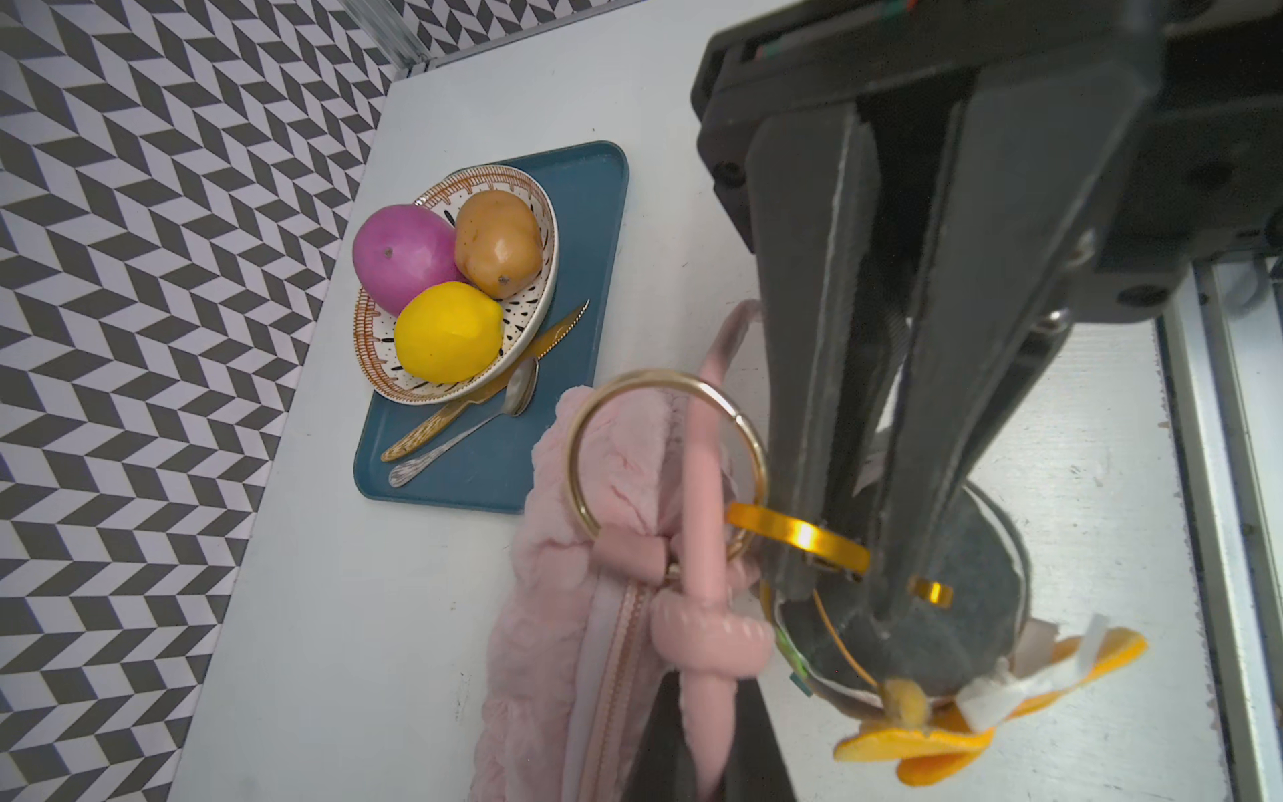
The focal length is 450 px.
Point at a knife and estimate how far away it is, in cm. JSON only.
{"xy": [550, 338], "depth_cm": 34.8}
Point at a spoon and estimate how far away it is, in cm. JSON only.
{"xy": [518, 393], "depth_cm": 33.2}
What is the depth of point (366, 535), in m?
0.371
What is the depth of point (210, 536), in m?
0.401
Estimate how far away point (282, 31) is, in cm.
43.4
